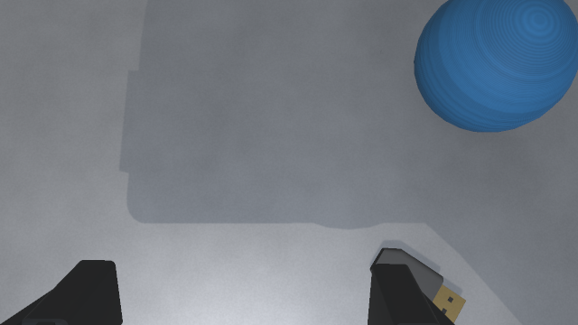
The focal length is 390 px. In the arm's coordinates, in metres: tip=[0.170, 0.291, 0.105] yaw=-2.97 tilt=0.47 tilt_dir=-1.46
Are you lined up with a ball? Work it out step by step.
Ball: pixel (496, 61)
Where the gripper would land: (257, 268)
Gap right in the picture ≈ 0.078 m
Gap up in the picture ≈ 0.070 m
Picture right, in the arm's axes = (cos(yaw), sin(yaw)) = (cos(-2.97), sin(-2.97)) = (-0.985, -0.171)
Picture up, in the arm's axes = (-sin(yaw), cos(yaw)) = (0.171, -0.985)
Move = gap right · picture right + gap up · picture up = 0.078 · (-0.985, -0.171) + 0.070 · (0.171, -0.985) = (-0.065, -0.082) m
Target = tip + move = (0.170, 0.291) + (-0.065, -0.082) = (0.105, 0.209) m
Length of the move = √((-0.065)² + (-0.082)²) = 0.105 m
Lined up (within 0.02 m)? 0.105 ≥ 0.02, so no
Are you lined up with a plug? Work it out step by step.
Plug: pixel (425, 281)
Where the gripper would land: (257, 268)
Gap right in the picture ≈ 0.067 m
Gap up in the picture ≈ -0.004 m
Picture right, in the arm's axes = (cos(yaw), sin(yaw)) = (cos(-2.97), sin(-2.97)) = (-0.985, -0.171)
Picture up, in the arm's axes = (-sin(yaw), cos(yaw)) = (0.171, -0.985)
Move = gap right · picture right + gap up · picture up = 0.067 · (-0.985, -0.171) + (-0.004) · (0.171, -0.985) = (-0.067, -0.008) m
Target = tip + move = (0.170, 0.291) + (-0.067, -0.008) = (0.103, 0.283) m
Length of the move = √((-0.067)² + (-0.008)²) = 0.067 m
Lined up (within 0.02 m)? 0.067 ≥ 0.02, so no
